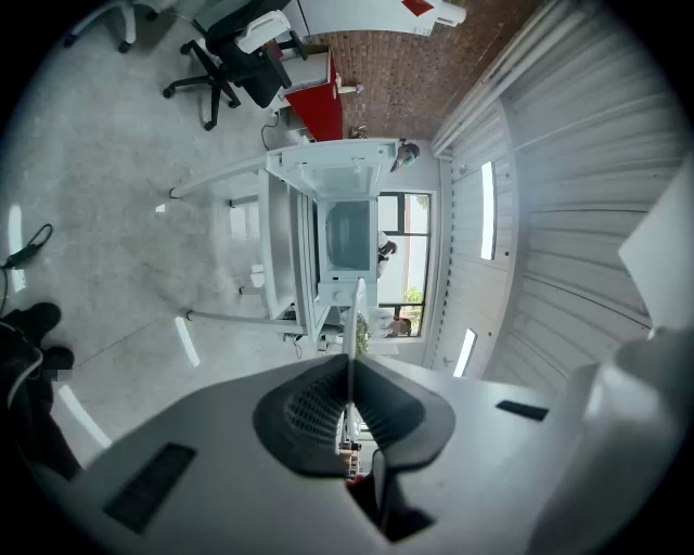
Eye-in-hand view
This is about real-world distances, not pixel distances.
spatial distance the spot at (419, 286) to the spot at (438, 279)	50 centimetres
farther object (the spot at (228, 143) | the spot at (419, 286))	the spot at (419, 286)
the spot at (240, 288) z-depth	109 centimetres
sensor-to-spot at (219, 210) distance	87 centimetres
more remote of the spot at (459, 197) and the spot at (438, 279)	the spot at (438, 279)
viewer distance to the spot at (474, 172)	195 centimetres
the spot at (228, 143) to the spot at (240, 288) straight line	107 centimetres
